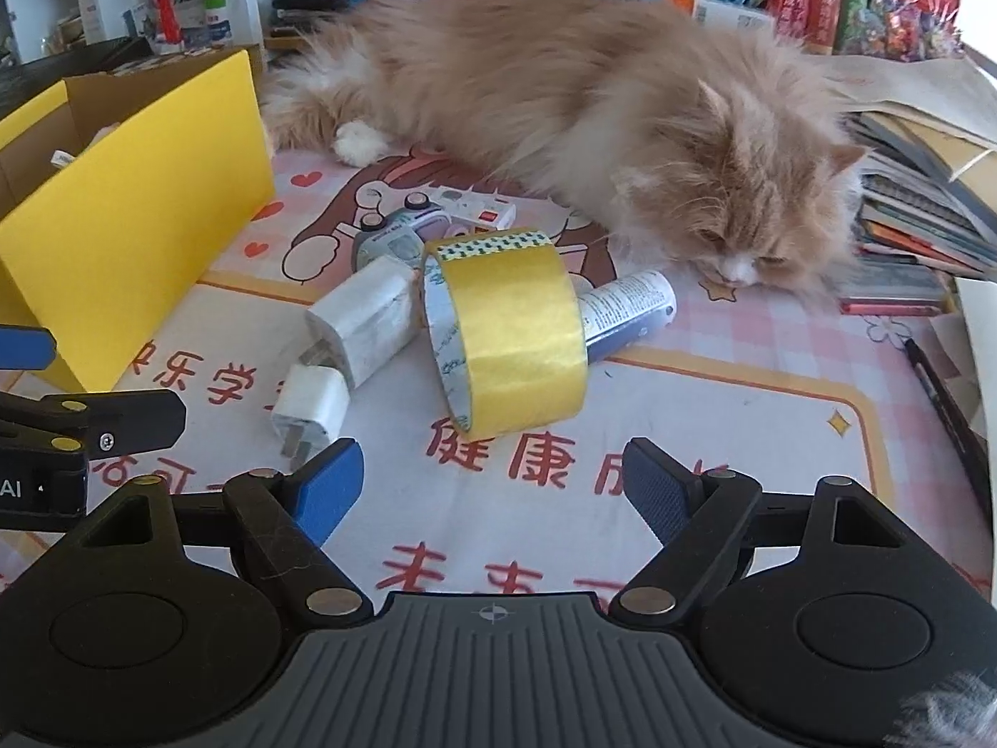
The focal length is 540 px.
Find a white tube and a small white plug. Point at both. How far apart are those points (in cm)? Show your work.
White tube: pixel (628, 310), depth ≈ 24.6 cm
Small white plug: pixel (310, 406), depth ≈ 20.7 cm
Gap in the image plane ≈ 14.4 cm
Depth gap = 24.6 − 20.7 = 3.9 cm
Distance = √(gap in the image plane² + depth gap²) = √(14.4² + 3.9²) = 14.9 cm
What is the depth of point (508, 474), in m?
0.216
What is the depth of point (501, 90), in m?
0.360
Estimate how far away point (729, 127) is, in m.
0.250
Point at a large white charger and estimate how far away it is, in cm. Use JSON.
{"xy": [367, 324], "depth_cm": 22.9}
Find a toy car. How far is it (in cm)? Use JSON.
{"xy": [396, 238], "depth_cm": 26.7}
